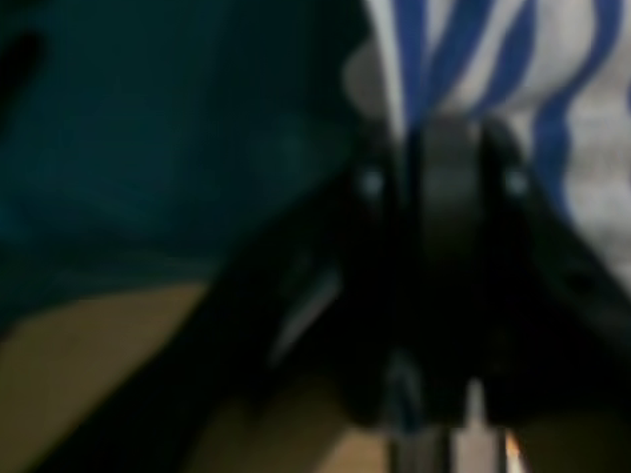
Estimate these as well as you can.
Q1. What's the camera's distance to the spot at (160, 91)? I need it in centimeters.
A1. ~19.8 centimeters

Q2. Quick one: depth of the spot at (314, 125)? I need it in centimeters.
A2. ~19.7 centimeters

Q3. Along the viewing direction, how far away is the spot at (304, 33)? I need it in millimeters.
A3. ~196 millimeters

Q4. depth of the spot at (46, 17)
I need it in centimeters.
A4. ~19.6 centimeters

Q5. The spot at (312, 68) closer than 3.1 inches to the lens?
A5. nope

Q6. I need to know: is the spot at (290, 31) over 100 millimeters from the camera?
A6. yep

